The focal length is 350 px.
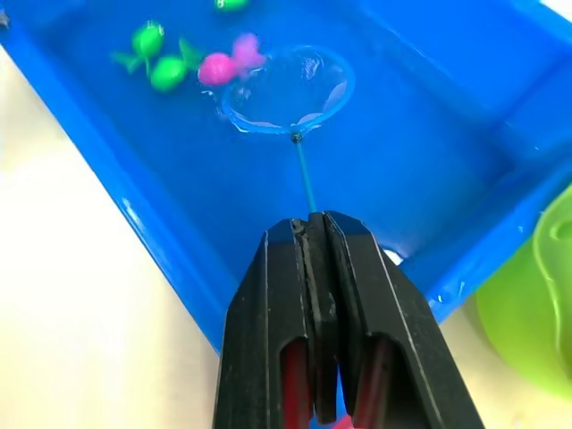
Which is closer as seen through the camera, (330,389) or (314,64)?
(330,389)

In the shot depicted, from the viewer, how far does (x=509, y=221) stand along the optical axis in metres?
0.136

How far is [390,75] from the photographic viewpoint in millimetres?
225

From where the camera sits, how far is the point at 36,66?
17.6 cm

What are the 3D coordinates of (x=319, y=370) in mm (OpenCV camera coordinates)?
(6, 29, 64)

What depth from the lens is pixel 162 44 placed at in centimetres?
23.1

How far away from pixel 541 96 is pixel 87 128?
0.223m

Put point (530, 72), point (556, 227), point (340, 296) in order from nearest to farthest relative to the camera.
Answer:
point (340, 296)
point (556, 227)
point (530, 72)

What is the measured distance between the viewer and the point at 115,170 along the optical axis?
149mm

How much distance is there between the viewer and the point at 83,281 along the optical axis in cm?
21.2

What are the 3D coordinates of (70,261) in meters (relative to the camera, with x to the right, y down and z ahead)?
(-0.136, 0.032, 0.217)

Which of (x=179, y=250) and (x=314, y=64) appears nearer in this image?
(x=179, y=250)

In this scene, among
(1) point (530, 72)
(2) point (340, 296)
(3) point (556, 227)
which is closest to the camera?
(2) point (340, 296)

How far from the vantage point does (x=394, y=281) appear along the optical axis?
0.064 m

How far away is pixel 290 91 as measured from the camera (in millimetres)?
205

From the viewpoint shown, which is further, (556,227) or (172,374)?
(172,374)

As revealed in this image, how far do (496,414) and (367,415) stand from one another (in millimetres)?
153

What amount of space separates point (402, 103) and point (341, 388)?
0.191 m

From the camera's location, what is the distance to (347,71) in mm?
211

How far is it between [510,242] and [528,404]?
9.6 cm

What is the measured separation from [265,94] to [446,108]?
0.365ft

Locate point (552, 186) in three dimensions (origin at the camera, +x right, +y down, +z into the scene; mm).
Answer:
(106, -9, 141)
